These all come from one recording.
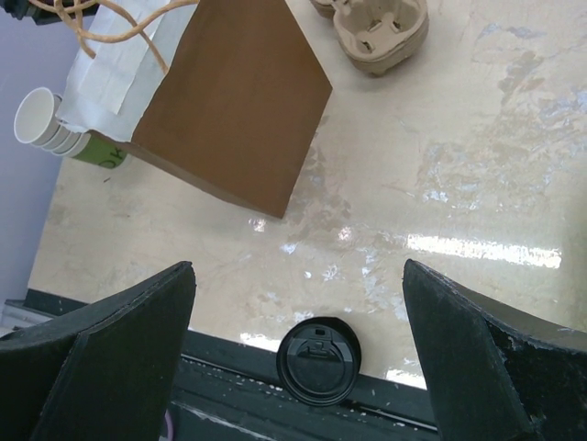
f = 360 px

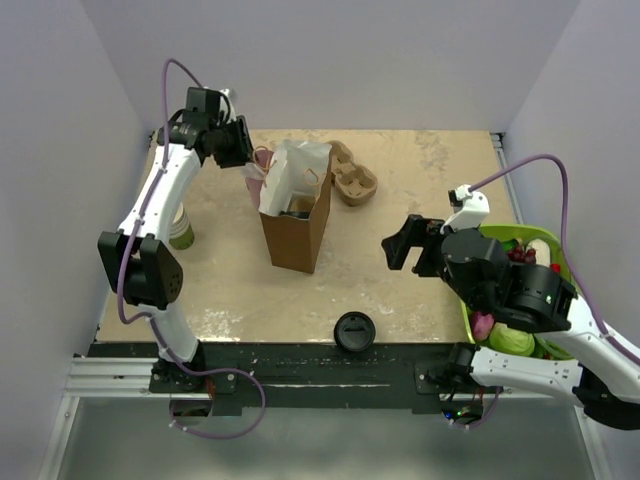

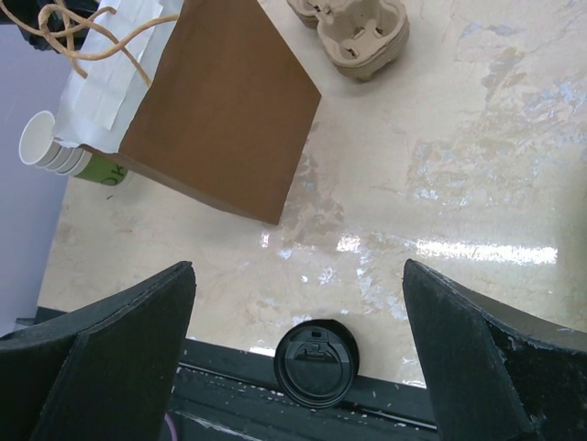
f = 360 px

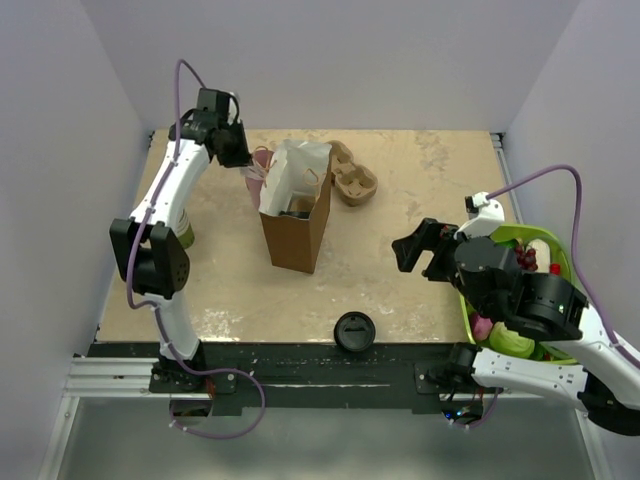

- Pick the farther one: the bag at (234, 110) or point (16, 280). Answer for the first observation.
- Point (16, 280)
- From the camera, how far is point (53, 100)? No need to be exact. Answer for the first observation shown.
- About 20 inches
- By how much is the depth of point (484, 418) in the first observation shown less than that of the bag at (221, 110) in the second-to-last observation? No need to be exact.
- 11 inches
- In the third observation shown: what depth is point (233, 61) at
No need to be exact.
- About 14 inches
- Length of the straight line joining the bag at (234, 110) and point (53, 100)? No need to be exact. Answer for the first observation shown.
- About 13 inches
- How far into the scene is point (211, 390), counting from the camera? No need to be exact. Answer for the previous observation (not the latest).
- About 20 inches
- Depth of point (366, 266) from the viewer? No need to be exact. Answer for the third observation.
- About 18 inches
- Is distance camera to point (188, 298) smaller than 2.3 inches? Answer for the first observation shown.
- No
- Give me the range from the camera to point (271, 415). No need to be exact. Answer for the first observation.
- About 18 inches
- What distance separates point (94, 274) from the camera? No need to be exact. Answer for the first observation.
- About 25 inches
